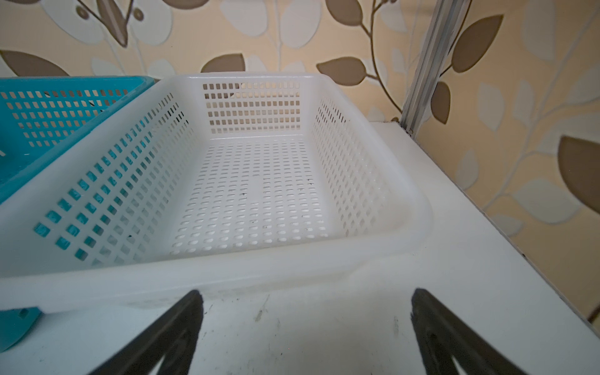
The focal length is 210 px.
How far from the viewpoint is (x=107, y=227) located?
170mm

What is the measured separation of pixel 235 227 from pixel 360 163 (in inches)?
6.09

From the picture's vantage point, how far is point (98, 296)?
95 mm

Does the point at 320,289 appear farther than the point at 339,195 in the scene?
No

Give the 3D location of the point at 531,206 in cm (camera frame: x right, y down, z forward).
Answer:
(30.4, 3.1, 28.5)

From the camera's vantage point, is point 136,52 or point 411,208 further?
point 136,52

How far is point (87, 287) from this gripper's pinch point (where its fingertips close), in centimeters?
9.9

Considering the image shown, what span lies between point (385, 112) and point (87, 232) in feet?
1.770

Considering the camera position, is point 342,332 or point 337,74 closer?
point 342,332

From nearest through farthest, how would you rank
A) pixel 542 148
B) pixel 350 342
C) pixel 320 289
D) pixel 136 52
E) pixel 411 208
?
pixel 411 208 < pixel 350 342 < pixel 320 289 < pixel 542 148 < pixel 136 52

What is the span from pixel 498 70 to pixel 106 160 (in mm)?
513

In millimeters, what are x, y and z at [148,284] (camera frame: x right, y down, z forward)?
(-74, 45, 98)

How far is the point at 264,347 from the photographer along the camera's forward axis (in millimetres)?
165

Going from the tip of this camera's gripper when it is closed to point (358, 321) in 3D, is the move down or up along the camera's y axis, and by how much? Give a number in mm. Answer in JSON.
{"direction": "down", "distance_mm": 62}

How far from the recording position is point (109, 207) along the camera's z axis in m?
0.179

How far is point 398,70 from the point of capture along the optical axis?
46.1cm

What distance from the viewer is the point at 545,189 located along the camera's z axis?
10.64 inches

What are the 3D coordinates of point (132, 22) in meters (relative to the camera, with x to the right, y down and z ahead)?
(-0.309, -0.264, 0.370)

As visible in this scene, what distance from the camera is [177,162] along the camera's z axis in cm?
28.5

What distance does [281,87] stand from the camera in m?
0.374

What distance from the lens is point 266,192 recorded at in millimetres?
287

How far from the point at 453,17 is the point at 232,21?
40.7 centimetres

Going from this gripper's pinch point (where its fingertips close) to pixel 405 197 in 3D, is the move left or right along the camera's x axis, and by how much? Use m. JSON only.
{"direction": "right", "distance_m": 0.069}

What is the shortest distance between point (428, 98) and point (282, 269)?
51.1 centimetres

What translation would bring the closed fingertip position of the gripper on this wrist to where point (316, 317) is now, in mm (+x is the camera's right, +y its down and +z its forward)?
(8, 59, 88)

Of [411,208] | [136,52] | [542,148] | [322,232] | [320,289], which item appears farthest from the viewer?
[136,52]

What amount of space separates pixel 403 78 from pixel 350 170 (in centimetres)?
35.9
